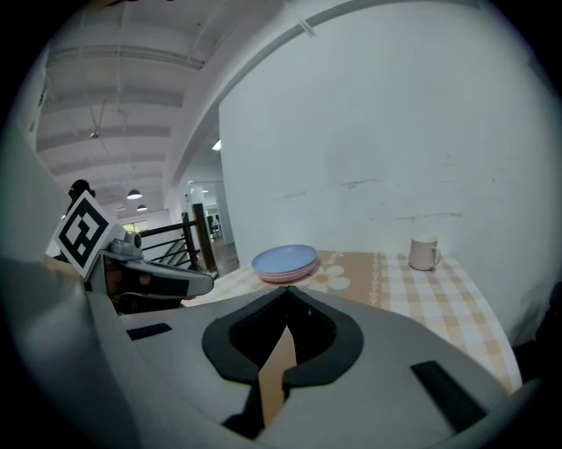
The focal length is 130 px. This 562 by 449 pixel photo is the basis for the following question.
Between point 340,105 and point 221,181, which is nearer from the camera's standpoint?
point 340,105

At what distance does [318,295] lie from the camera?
88 millimetres

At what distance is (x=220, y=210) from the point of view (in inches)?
179.58

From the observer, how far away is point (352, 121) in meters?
0.42

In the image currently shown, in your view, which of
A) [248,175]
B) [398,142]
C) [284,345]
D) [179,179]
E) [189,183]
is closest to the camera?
[284,345]

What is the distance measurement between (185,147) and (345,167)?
7.640 ft

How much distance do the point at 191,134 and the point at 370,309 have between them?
224.8cm

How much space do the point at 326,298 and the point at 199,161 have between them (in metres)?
5.20

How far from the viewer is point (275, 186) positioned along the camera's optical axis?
0.73m

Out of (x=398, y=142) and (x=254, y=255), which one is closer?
(x=398, y=142)

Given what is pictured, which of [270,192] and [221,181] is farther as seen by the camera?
[221,181]

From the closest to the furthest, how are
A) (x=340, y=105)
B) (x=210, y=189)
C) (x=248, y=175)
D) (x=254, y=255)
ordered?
(x=340, y=105) < (x=248, y=175) < (x=254, y=255) < (x=210, y=189)

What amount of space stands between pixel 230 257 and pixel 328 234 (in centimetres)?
316.4

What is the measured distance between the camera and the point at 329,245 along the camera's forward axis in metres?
0.59

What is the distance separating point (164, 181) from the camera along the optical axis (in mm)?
3491

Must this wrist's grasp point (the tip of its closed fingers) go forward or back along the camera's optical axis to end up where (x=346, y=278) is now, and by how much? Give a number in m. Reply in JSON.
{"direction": "forward", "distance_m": 0.254}

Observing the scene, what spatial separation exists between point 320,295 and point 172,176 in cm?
400.1

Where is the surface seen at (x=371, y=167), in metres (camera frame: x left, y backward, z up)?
(-0.321, -0.427, 0.206)

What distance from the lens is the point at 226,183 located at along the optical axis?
3.429 ft

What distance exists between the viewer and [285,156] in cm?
64.7

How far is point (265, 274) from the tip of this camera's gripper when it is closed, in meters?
0.31

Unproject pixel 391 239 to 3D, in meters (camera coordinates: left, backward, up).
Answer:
(-0.399, -0.426, -0.065)

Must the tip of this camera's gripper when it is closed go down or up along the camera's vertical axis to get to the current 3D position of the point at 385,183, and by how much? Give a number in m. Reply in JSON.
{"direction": "up", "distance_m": 0.196}

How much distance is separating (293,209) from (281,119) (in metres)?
0.50

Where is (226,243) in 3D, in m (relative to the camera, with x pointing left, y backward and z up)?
(2.244, -4.753, -0.786)

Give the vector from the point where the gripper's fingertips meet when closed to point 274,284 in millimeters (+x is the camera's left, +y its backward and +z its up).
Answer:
(30, -289, -143)

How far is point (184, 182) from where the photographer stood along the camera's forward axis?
3580mm
